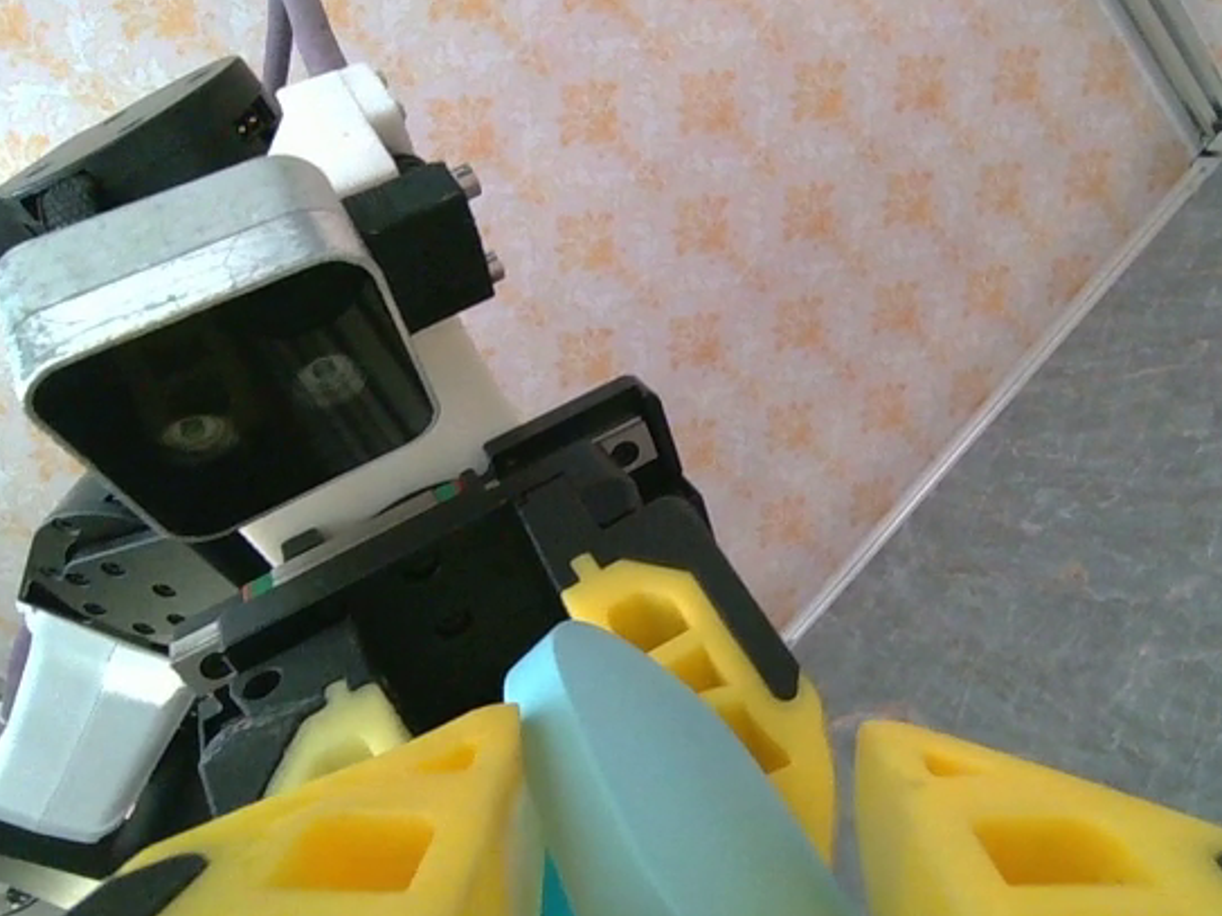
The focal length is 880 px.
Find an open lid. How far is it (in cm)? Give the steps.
Location: (656, 800)
Opposite edges: (570, 900), (762, 769)
Span in the image = √((762 - 570)² + (900 - 769)²) = 232 px
Actual span ≈ 2.3 cm
Distance = focal length × actual span / span in the image = 880 × 2.3 / 232 = 8.7 cm
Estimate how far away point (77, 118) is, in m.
0.562
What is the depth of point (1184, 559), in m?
0.547
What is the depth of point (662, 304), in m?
0.724
